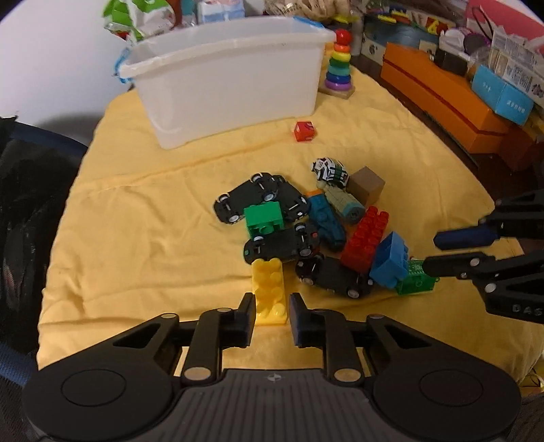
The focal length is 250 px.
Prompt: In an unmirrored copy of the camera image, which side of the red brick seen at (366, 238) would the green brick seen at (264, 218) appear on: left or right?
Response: left

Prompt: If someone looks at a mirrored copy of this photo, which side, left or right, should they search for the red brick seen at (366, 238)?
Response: left

